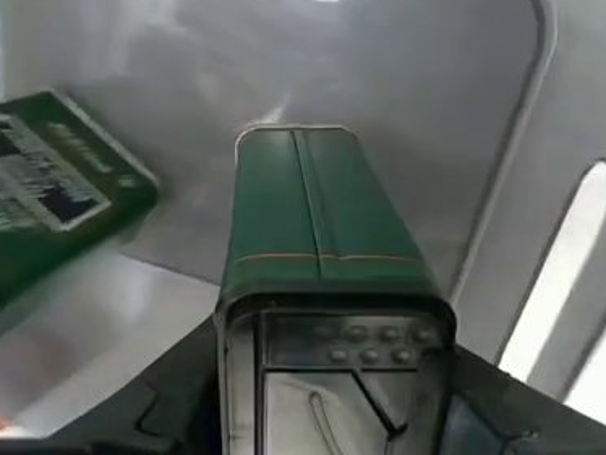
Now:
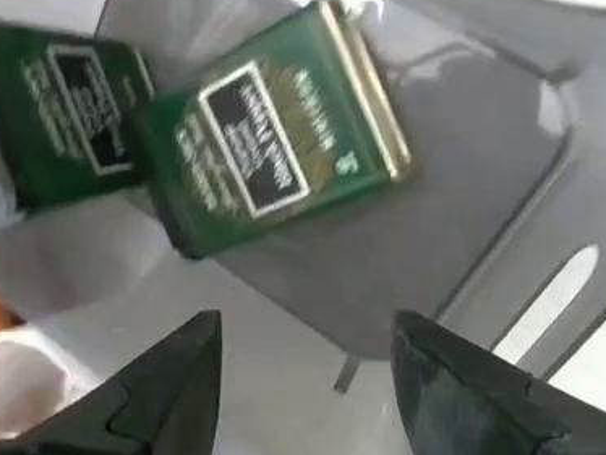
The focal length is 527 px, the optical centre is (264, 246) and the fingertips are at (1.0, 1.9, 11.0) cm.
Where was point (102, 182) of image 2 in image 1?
[73, 238]
